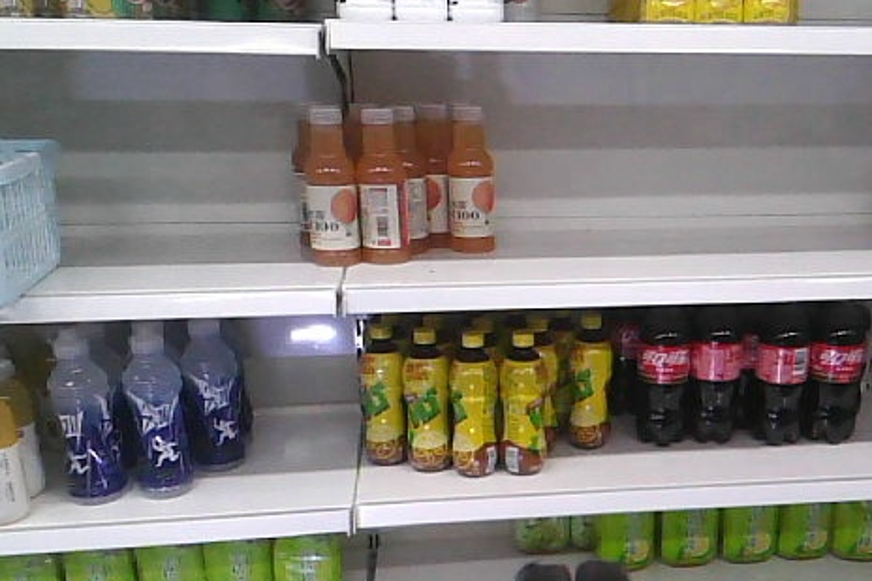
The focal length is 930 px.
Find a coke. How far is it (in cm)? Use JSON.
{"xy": [840, 326], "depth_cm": 138.2}
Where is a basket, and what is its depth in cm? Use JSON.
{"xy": [14, 202], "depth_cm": 100.8}
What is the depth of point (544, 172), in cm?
145.9
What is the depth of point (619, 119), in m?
1.444
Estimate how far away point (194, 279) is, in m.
1.145
